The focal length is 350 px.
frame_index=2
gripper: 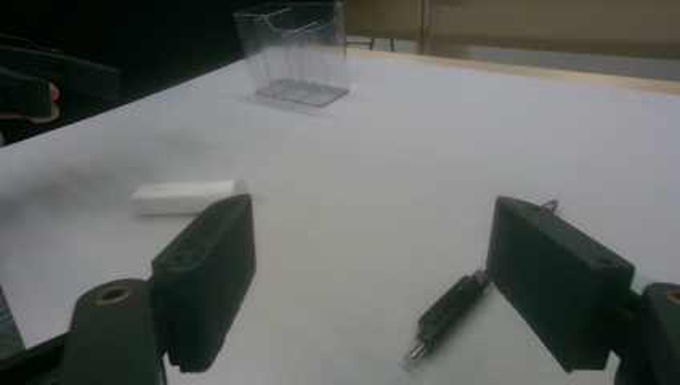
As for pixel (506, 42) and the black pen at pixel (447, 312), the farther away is pixel (506, 42).
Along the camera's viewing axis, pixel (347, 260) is 22.0 centimetres out.
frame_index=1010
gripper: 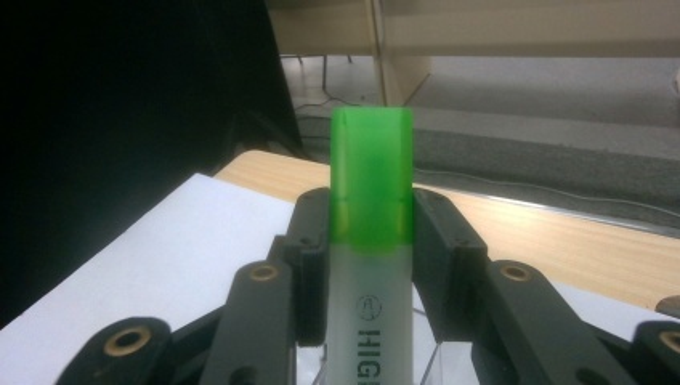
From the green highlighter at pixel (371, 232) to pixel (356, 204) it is 0.8 centimetres.
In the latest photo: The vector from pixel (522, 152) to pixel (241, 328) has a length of 160.3 centimetres.
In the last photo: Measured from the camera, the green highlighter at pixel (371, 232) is 8.7 centimetres away.
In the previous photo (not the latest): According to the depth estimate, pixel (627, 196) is 23.4 centimetres from the camera.
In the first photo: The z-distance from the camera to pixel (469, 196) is 25.4 centimetres.
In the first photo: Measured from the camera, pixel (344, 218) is 25.2 centimetres away.
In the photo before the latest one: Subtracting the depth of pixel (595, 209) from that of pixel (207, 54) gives 46.3 centimetres.
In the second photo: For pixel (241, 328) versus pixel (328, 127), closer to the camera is pixel (241, 328).
